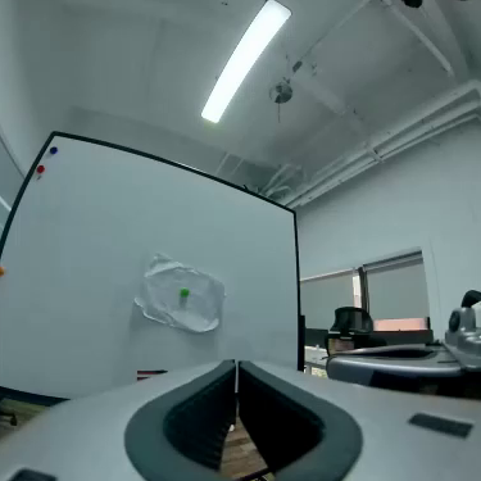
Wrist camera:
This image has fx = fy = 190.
check: width of the paper at 178,298 < 28 in? (Y/N)
Y
Tell me the distance from the viewpoint to the big whiteboard at 85,231.
Around 20.3 in
Using depth, how far is the paper at 178,298 from the big whiteboard at 85,231?
Around 14.7 in
